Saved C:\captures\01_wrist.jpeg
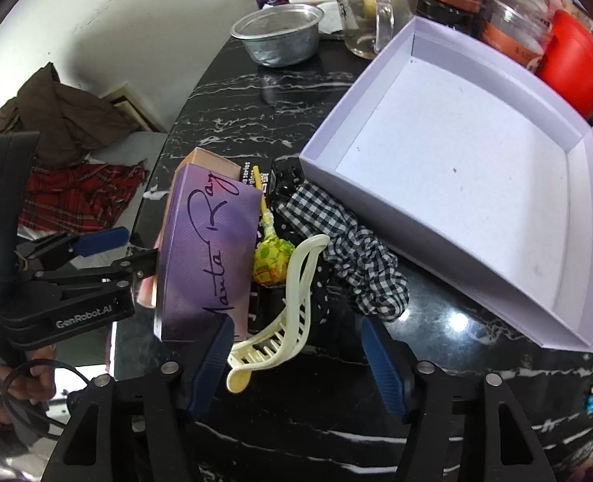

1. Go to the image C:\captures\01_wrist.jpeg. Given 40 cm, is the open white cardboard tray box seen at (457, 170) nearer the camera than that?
Yep
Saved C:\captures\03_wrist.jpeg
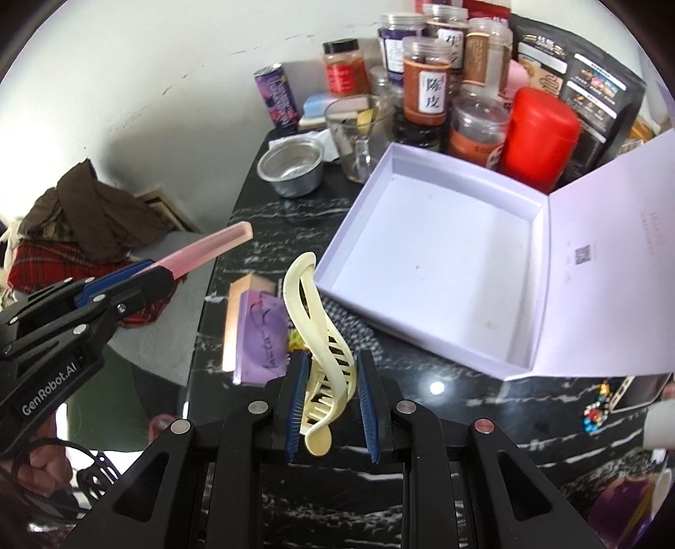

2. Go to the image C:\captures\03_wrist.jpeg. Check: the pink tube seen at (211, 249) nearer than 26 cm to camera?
Yep
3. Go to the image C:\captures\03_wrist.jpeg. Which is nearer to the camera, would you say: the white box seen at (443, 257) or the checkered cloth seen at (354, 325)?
The checkered cloth
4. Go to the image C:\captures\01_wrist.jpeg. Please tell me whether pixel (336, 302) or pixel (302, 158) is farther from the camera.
Pixel (336, 302)
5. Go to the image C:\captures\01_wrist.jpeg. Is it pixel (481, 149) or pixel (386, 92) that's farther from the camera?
Pixel (386, 92)
